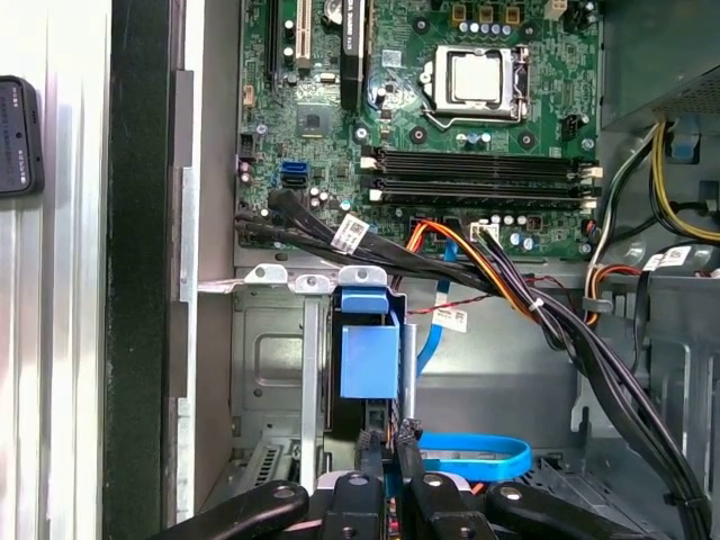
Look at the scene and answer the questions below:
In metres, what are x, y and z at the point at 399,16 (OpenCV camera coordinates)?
(0.028, -0.176, 0.300)

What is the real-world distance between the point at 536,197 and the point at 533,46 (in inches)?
4.45

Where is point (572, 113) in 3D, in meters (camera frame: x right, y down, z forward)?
(0.148, -0.113, 0.306)

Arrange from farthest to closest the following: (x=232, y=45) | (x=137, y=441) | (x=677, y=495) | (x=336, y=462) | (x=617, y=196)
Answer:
(x=617, y=196) > (x=232, y=45) > (x=677, y=495) > (x=336, y=462) > (x=137, y=441)

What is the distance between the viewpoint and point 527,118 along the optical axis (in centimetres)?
30.2

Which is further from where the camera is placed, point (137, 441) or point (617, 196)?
point (617, 196)

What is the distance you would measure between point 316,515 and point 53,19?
36.8cm

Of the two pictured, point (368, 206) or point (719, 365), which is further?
point (368, 206)

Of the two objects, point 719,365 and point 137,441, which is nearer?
point 137,441

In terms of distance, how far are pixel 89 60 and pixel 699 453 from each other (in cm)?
43.4

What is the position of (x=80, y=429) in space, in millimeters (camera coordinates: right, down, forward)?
(-196, 108, 312)

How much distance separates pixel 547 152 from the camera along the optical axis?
305mm

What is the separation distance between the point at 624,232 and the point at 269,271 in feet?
0.906

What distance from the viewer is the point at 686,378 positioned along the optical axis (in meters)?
0.222

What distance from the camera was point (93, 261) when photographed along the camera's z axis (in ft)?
1.015

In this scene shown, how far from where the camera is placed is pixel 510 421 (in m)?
0.325

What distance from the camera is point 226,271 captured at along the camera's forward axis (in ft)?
0.915

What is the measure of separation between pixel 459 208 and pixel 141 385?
221 millimetres

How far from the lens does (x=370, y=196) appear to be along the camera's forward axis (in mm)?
278

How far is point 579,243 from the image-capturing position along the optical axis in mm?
308

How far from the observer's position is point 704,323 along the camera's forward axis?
0.699ft

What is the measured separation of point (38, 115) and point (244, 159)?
0.496ft

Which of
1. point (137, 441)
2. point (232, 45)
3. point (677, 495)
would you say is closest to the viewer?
point (137, 441)
